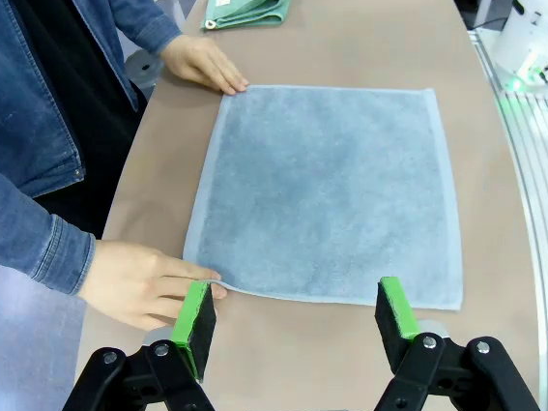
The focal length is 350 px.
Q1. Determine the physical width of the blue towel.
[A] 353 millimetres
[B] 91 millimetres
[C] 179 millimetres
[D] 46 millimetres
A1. [A]

